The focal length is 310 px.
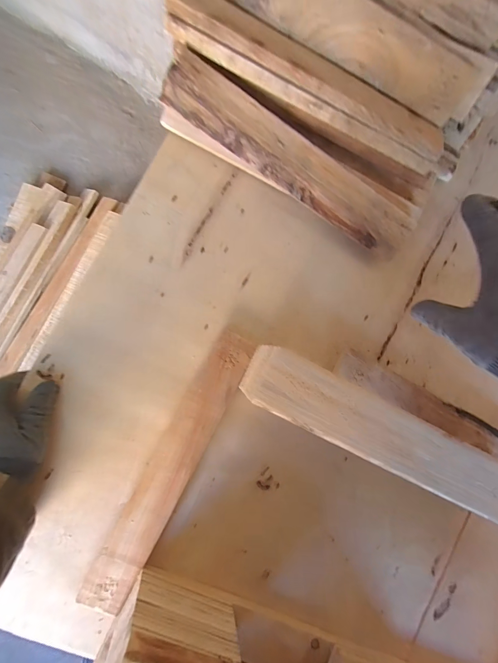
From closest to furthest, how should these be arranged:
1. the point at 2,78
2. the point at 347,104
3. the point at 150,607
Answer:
the point at 150,607, the point at 347,104, the point at 2,78

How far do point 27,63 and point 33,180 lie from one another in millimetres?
338

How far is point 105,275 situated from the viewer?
37.2 centimetres

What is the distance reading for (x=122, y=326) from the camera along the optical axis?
1.221 ft

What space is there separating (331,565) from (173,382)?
32.2cm

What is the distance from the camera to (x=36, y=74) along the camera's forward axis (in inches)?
35.73

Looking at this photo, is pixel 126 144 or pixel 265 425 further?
pixel 126 144

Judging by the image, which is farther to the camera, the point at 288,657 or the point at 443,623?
the point at 443,623

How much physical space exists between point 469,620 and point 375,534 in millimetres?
209

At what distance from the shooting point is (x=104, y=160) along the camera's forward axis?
994 millimetres

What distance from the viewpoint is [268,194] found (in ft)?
1.366

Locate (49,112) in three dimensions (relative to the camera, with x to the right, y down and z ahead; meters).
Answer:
(-0.590, -0.651, 0.925)

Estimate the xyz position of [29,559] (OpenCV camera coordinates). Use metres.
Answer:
(-0.248, 0.258, 0.352)

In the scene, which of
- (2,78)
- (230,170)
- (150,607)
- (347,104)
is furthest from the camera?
(2,78)

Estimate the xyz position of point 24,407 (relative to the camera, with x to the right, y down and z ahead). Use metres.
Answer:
(-0.244, 0.083, 0.340)

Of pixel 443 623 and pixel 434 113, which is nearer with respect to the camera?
pixel 434 113

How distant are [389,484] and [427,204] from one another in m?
0.395

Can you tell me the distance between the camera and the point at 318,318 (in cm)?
42.0

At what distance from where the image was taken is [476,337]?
10.08 inches

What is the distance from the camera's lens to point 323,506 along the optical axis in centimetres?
42.3

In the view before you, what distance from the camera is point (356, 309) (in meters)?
0.436

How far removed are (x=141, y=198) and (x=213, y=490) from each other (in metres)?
0.379

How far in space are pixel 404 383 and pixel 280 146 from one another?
34.7cm
